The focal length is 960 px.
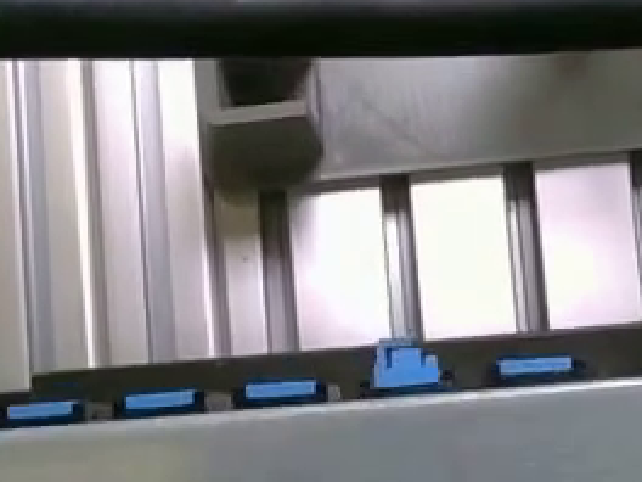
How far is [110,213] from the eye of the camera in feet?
1.031

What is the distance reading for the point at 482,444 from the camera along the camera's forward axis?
126 millimetres

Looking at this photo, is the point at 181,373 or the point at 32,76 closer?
the point at 181,373

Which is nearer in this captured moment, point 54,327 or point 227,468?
point 227,468

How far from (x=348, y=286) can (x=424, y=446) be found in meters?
0.177

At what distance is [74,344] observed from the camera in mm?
307

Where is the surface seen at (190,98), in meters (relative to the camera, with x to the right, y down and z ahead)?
(-0.042, -0.045, 0.317)

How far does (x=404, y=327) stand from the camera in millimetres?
299

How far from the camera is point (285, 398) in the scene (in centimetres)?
14.7

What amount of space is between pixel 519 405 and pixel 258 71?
0.615ft

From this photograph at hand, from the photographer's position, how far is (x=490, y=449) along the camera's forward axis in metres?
0.126

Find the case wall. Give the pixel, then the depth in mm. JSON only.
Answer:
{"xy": [314, 451], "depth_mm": 128}

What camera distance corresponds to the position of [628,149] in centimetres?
30.0

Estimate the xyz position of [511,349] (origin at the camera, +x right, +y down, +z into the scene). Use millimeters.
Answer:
(57, 32, 281)

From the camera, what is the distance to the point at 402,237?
12.00 inches

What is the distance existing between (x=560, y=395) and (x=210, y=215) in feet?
0.653

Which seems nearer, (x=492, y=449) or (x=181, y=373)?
(x=492, y=449)
